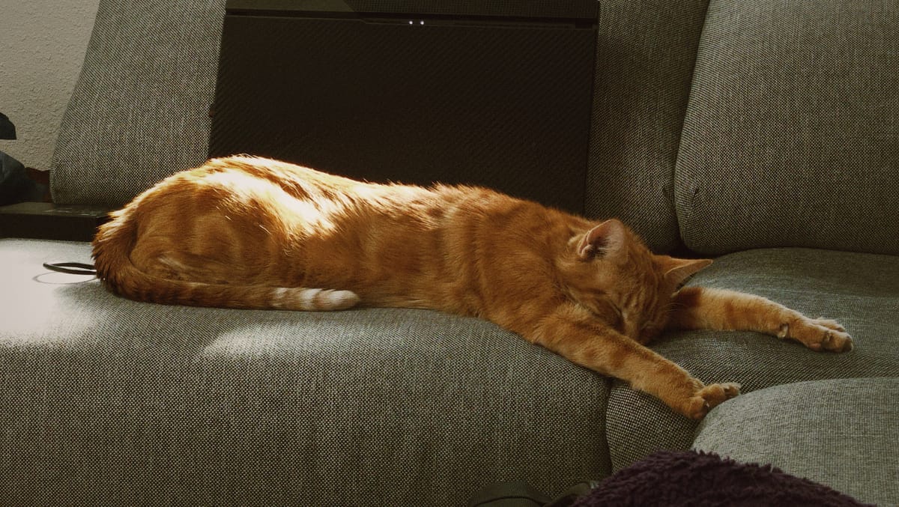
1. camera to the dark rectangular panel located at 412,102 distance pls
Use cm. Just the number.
119.5
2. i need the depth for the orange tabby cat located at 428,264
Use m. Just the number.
1.045
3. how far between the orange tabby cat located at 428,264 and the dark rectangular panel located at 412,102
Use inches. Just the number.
8.5
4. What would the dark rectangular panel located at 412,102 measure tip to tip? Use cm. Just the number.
36.1
